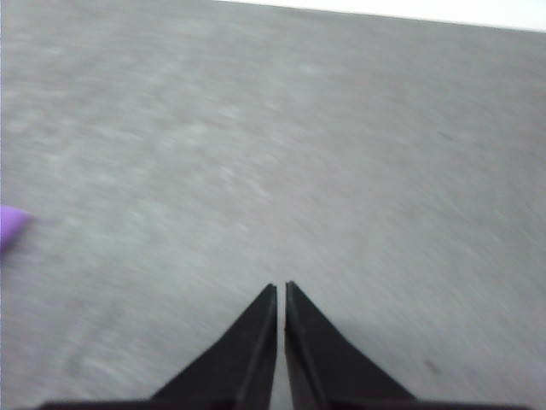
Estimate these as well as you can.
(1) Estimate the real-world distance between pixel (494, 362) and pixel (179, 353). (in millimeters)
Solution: 196 millimeters
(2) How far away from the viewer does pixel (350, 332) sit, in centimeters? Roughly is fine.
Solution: 25 centimeters
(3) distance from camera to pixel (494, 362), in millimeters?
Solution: 240 millimeters
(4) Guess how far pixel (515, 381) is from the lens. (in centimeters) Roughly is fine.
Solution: 23 centimeters
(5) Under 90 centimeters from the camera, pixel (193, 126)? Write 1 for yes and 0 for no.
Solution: 1
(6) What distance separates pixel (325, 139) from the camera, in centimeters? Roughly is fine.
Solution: 39 centimeters
